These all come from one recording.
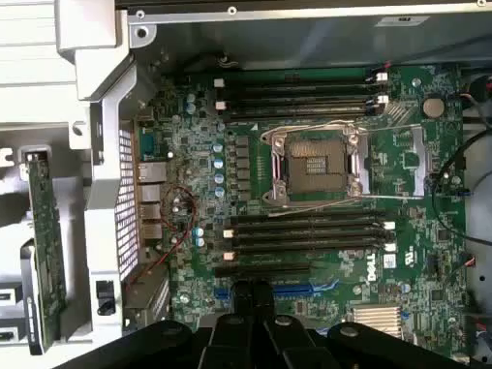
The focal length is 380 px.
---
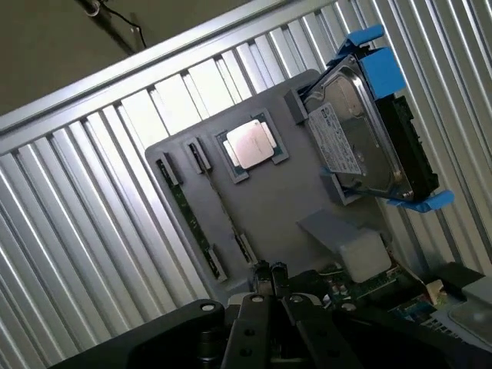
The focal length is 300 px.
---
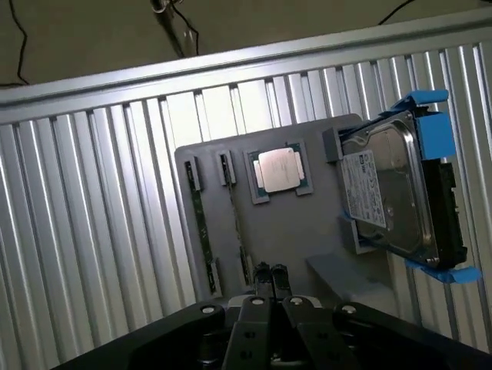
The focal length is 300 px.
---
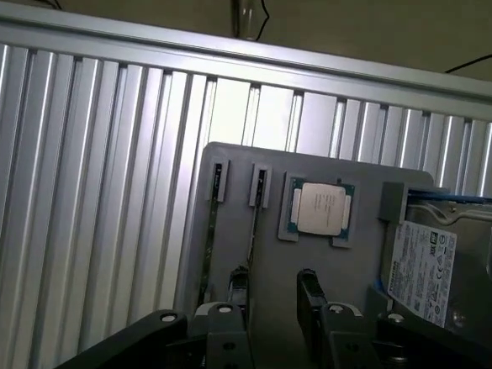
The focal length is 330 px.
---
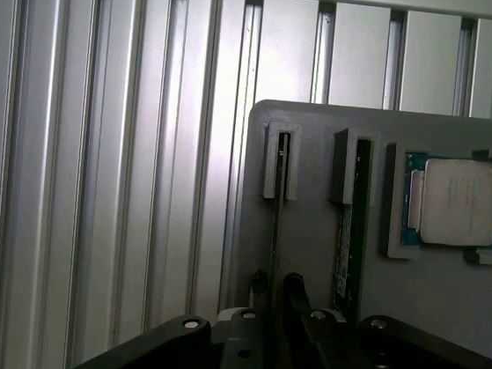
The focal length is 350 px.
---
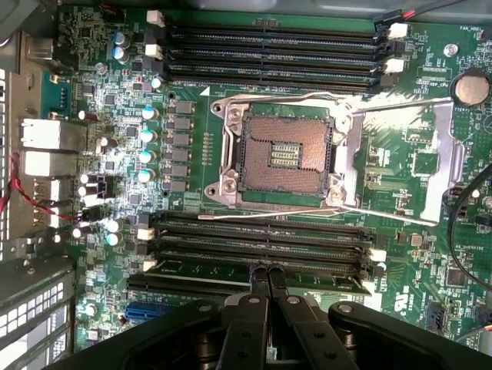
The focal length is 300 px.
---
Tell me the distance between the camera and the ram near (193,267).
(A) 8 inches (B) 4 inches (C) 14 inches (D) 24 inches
(A) 8 inches
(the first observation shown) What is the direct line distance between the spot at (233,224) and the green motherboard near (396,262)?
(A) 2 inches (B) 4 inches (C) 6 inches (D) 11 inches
(C) 6 inches
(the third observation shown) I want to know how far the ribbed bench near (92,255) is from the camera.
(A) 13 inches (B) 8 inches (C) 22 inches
(A) 13 inches
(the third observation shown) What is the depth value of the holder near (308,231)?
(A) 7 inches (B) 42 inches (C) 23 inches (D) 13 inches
(D) 13 inches
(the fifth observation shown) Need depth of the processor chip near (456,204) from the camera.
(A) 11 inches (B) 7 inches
(B) 7 inches
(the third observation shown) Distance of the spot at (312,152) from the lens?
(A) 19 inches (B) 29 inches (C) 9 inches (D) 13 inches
(D) 13 inches
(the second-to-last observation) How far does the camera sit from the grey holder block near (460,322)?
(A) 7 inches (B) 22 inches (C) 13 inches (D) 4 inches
(A) 7 inches
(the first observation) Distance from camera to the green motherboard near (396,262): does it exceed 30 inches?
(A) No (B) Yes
(A) No
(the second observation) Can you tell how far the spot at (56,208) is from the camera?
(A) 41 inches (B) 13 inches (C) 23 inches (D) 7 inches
(B) 13 inches
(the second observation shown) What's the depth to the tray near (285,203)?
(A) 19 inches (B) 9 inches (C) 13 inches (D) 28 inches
(C) 13 inches
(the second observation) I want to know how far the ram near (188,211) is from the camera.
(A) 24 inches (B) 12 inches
(B) 12 inches
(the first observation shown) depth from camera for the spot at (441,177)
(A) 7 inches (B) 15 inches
(B) 15 inches
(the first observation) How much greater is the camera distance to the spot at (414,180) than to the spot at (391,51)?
2 inches
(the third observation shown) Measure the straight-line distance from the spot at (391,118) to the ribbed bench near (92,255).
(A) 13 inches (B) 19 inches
(A) 13 inches
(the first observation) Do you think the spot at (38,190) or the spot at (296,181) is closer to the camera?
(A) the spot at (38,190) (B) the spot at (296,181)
(A) the spot at (38,190)
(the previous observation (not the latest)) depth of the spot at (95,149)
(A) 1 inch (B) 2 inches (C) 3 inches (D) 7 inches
(D) 7 inches
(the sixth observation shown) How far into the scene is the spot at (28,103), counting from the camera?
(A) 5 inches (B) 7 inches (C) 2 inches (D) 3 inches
(B) 7 inches
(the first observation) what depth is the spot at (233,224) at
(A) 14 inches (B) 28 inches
(A) 14 inches
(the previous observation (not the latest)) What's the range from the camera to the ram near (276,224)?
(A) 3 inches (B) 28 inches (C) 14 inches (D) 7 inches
(D) 7 inches
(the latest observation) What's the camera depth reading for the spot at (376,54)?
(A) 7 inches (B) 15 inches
(A) 7 inches
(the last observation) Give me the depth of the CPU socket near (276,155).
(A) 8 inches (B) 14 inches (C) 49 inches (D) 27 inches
(A) 8 inches
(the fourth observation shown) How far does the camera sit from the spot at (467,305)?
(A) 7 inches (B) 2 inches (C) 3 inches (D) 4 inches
(A) 7 inches
